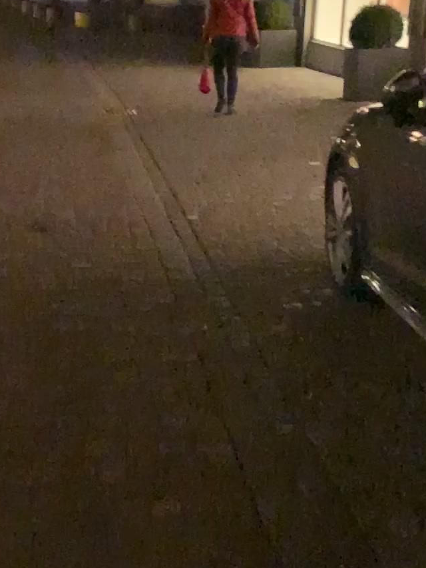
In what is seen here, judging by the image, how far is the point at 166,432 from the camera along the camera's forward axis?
3373 millimetres

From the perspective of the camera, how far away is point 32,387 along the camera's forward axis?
3.69 m

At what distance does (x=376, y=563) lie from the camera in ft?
8.63

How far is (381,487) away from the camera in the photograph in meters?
3.02

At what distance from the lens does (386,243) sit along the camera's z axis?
13.6ft

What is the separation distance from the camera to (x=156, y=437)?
3332mm

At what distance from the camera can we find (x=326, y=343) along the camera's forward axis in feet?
14.0

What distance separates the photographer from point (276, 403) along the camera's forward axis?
12.0 ft
